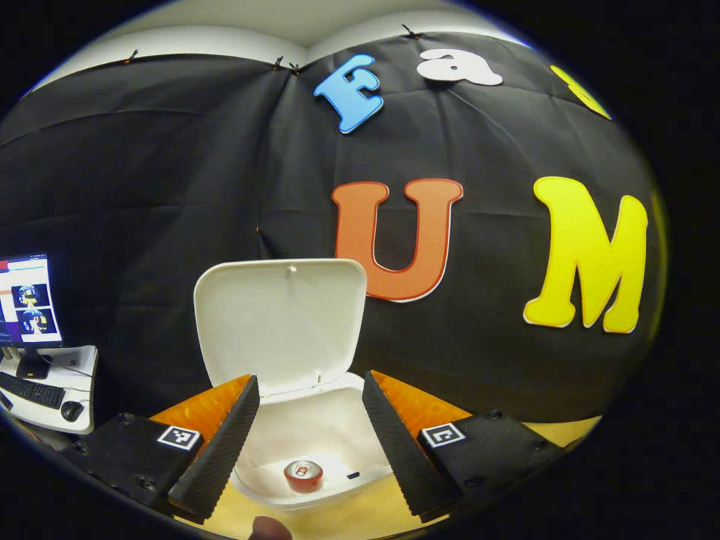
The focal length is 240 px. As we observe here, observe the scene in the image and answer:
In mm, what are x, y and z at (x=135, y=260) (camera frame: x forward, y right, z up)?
(465, -637, 39)

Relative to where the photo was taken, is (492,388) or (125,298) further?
(125,298)

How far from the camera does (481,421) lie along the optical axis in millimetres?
69

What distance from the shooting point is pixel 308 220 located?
592 mm

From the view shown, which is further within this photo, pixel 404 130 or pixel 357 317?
pixel 404 130

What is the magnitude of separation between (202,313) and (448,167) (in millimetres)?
485

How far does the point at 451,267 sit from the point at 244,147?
685 millimetres

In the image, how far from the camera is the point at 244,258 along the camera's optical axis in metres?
0.654

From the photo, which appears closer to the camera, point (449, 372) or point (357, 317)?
point (357, 317)

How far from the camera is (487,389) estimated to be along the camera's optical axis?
1.310 feet

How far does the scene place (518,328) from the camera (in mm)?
366

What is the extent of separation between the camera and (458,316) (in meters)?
0.433

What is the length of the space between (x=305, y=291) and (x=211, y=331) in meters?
0.102

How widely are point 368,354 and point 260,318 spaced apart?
39.5cm

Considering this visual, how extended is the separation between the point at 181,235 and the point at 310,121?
1.766ft

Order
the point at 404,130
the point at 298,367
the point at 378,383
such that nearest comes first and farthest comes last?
1. the point at 378,383
2. the point at 298,367
3. the point at 404,130

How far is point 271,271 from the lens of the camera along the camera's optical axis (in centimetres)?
20.1

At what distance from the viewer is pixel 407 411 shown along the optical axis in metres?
0.092

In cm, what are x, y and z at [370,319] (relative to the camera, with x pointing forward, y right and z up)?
(53.1, 2.5, -12.7)

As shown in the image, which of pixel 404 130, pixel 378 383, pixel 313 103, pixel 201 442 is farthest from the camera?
pixel 313 103

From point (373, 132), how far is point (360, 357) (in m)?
0.623

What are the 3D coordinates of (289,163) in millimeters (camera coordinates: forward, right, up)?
(608, -190, 354)

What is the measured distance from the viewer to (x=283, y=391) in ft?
0.806
